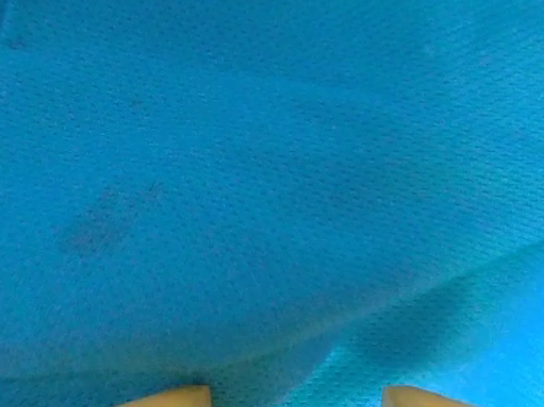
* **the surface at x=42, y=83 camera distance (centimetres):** 10.4
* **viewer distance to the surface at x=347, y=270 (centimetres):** 10.5
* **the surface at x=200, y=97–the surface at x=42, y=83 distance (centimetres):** 2.9
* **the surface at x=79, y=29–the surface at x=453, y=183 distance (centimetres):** 7.5
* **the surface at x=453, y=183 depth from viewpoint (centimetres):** 10.7
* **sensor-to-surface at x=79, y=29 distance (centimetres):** 10.5
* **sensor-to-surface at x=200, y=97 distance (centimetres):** 10.8
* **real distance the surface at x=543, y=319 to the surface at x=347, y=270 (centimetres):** 4.5
